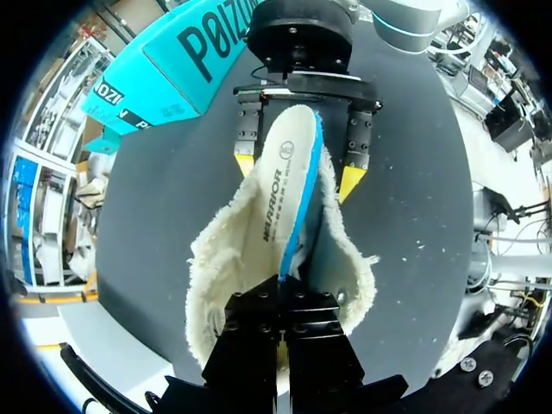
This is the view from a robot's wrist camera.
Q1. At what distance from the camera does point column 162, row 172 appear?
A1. Maybe 22.9 centimeters.

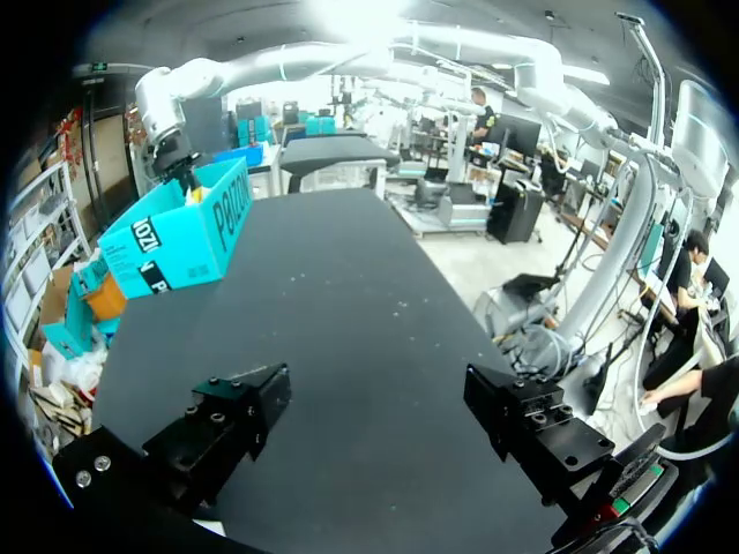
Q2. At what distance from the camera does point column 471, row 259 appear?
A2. Maybe 182.9 centimeters.

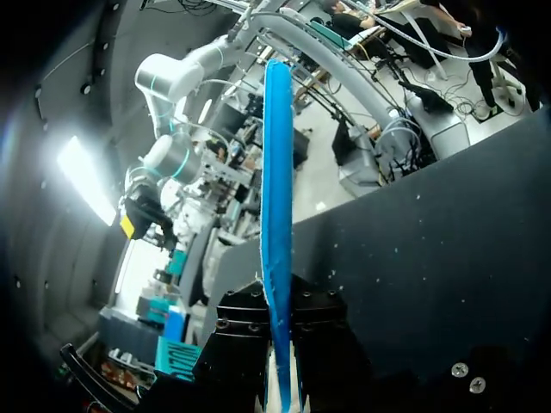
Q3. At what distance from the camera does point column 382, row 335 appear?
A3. Maybe 12.4 centimeters.

